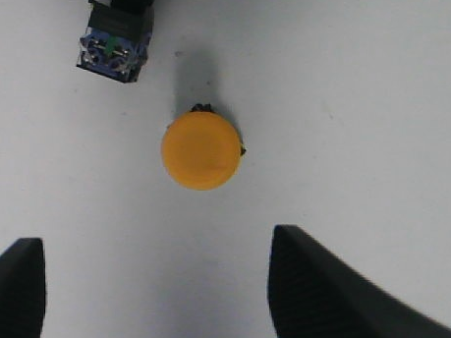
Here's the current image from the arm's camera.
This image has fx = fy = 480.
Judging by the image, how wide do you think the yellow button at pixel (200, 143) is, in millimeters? Close to 38 mm.
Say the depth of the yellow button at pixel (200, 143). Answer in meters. Somewhere near 0.232 m.
